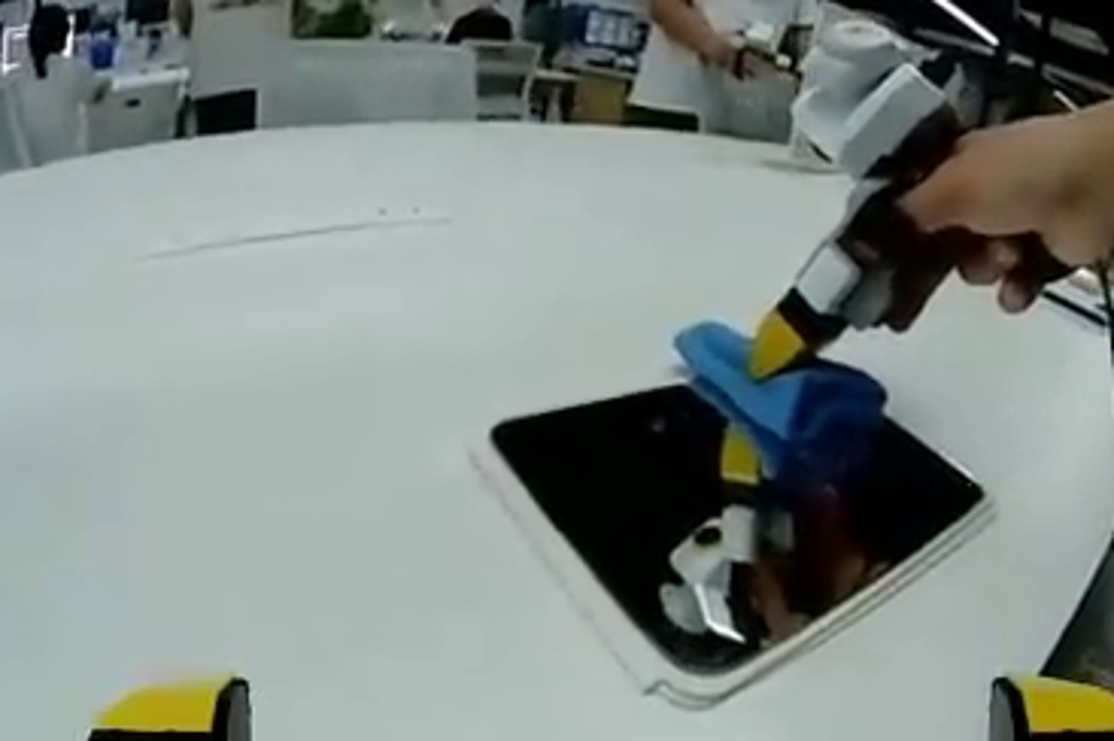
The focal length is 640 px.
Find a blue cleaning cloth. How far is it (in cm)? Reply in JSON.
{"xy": [815, 417], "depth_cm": 31.9}
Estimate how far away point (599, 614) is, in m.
0.23
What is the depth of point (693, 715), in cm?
19.9
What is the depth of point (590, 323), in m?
0.44
